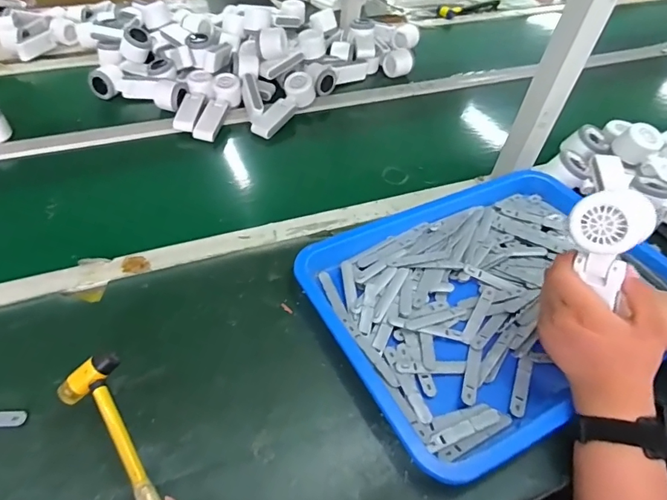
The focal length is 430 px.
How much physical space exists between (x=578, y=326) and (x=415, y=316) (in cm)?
17.8

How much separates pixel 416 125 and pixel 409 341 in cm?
84.2

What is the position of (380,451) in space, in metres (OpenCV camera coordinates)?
(0.047, 0.212, 0.464)

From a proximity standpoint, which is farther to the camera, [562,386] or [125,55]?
[125,55]

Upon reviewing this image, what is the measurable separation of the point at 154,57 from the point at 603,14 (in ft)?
2.752

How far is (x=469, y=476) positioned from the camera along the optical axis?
432 millimetres

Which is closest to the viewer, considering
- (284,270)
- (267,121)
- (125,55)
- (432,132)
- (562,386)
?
(562,386)

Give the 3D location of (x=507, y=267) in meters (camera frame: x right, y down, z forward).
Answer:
(0.242, 0.024, 0.643)

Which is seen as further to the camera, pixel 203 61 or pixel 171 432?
pixel 203 61

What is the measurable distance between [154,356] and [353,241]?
1.012 feet

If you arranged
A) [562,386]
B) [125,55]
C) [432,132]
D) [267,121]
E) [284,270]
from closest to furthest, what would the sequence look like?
[562,386]
[284,270]
[267,121]
[125,55]
[432,132]

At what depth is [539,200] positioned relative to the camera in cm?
75.7

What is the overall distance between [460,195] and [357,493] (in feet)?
1.522

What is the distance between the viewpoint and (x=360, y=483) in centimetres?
44.2

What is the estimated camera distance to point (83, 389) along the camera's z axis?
1.315 feet

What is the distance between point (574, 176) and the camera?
75.9 centimetres

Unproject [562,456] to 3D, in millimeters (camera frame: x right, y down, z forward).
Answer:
(230, 210, 470)

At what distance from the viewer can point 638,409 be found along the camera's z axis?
0.434m

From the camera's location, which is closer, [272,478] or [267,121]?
[272,478]

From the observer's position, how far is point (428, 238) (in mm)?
652

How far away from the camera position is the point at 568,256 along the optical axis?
46.7 centimetres

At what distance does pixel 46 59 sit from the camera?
974mm

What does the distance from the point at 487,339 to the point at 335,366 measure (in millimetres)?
193
